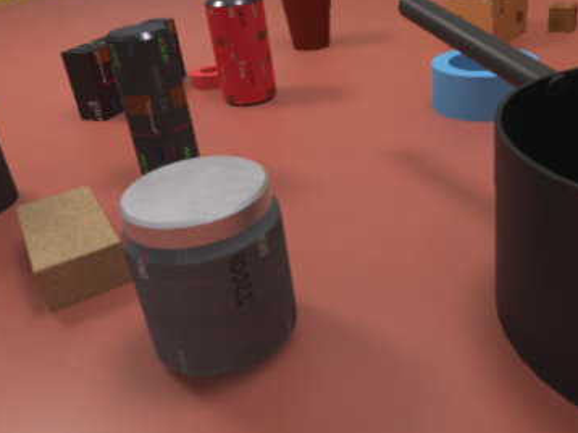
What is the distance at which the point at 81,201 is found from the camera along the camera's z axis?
0.459 meters

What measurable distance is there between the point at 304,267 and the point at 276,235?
0.320 feet

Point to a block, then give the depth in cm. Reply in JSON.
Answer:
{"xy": [562, 16], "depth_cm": 81.2}

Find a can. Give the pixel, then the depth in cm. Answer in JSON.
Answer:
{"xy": [241, 47], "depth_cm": 66.0}

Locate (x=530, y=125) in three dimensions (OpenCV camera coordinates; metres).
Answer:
(0.146, -0.055, 0.336)

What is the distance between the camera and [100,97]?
70.1cm

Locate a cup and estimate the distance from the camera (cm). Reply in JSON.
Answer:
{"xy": [307, 10], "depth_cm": 85.3}

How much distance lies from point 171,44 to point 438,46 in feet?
1.576

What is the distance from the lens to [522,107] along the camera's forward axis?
0.325 metres

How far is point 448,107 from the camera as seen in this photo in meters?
0.586

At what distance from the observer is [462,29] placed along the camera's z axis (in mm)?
397

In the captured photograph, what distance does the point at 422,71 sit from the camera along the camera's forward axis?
0.737 metres

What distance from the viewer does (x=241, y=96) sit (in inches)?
27.15

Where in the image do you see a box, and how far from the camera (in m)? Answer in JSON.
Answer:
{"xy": [493, 7], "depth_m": 0.742}

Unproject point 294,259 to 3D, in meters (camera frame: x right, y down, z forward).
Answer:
(0.005, 0.029, 0.409)

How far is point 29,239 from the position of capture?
41.8cm
